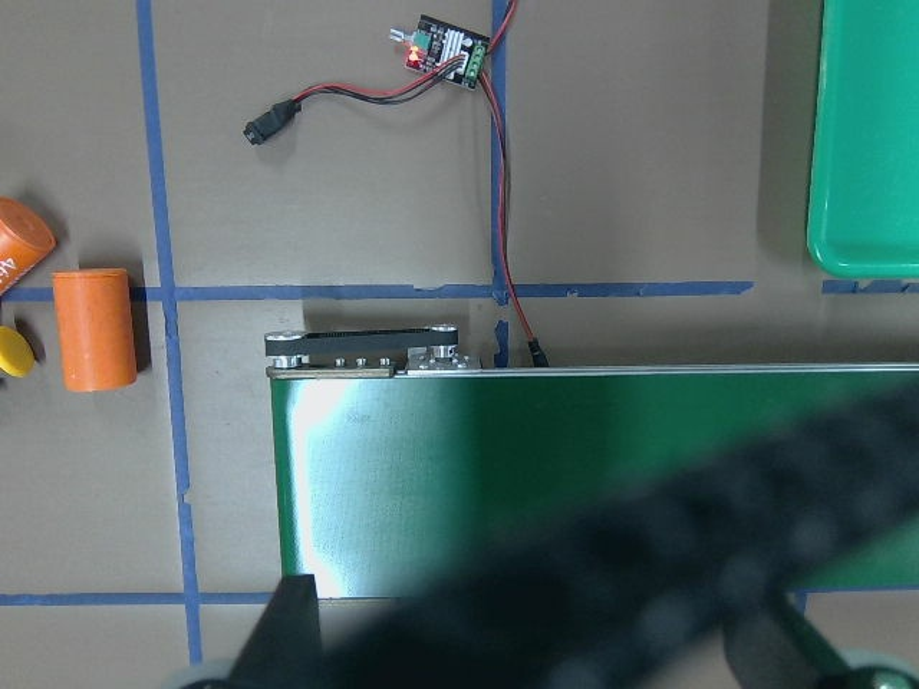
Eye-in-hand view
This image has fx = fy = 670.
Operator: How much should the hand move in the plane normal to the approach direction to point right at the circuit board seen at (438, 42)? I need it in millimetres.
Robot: 32 millimetres left, 229 millimetres up
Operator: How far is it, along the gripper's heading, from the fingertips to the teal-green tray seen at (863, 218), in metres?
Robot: 0.336 metres
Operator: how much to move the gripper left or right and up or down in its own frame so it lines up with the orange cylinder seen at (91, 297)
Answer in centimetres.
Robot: 26.4 centimetres left, 5.8 centimetres up
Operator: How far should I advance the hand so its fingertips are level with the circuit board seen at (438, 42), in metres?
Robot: 0.318 metres
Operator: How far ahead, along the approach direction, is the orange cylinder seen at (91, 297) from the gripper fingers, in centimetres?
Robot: 29.2 centimetres
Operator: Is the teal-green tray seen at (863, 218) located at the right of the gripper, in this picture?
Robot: yes
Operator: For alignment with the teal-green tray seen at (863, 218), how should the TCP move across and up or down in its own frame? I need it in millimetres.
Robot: 274 millimetres right, 113 millimetres up
